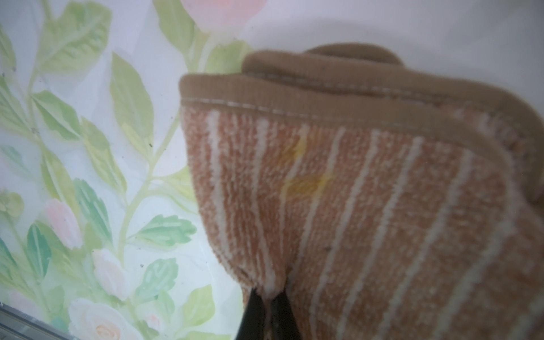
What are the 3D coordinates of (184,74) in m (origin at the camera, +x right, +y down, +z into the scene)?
(-0.042, -0.046, 0.095)

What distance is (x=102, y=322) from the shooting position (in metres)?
0.173

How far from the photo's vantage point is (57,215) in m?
0.144

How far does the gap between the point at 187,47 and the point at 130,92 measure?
1.63 inches

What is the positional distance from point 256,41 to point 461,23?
7.6cm

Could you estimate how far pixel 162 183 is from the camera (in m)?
0.118

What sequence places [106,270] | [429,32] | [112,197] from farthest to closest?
[106,270]
[112,197]
[429,32]

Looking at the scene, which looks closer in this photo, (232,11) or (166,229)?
(232,11)

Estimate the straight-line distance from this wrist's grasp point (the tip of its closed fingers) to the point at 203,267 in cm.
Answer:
5.9

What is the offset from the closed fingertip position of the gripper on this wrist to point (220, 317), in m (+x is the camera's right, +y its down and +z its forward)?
(-0.037, 0.050, 0.048)

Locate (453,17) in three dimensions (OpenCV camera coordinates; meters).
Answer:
(0.066, -0.052, 0.068)

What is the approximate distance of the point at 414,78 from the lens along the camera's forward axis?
0.239 ft

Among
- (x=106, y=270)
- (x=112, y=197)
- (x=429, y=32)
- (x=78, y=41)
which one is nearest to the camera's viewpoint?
(x=429, y=32)

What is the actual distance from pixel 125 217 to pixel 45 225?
82 millimetres

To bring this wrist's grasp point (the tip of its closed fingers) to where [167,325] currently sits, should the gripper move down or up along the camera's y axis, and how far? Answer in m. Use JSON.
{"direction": "down", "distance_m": 0.065}

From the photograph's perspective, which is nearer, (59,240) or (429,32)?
(429,32)

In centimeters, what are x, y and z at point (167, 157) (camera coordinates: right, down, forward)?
(-5.9, -0.9, 11.2)

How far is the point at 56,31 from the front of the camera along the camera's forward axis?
102 mm

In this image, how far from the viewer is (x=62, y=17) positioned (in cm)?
10.0

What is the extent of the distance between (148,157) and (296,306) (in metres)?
0.110

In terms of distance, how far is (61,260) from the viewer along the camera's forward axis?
160 millimetres

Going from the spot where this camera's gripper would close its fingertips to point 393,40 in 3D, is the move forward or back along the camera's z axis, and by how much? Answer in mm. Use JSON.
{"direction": "back", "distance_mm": 22}

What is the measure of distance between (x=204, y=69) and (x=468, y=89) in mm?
109

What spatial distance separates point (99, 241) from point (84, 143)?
2.75 inches

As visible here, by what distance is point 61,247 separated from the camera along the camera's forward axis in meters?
0.154

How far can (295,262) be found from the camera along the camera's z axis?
86mm

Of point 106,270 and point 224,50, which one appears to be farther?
point 106,270
